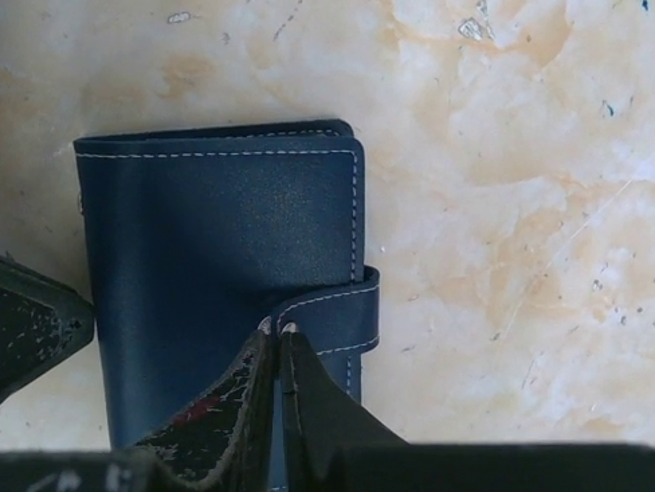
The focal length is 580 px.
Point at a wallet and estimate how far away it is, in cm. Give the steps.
Position in the image: (224, 209)
Edge pixels: (93, 293), (362, 260)
Apparent size = sqrt((362 - 93)^2 + (293 - 260)^2) = 271 px
Physical size ≈ 7.2 cm
Distance from the camera = focal length * physical size / apparent size = 580 * 7.2 / 271 = 15.4 cm
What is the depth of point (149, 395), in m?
0.156
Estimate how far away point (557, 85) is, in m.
0.185
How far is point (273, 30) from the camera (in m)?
0.158
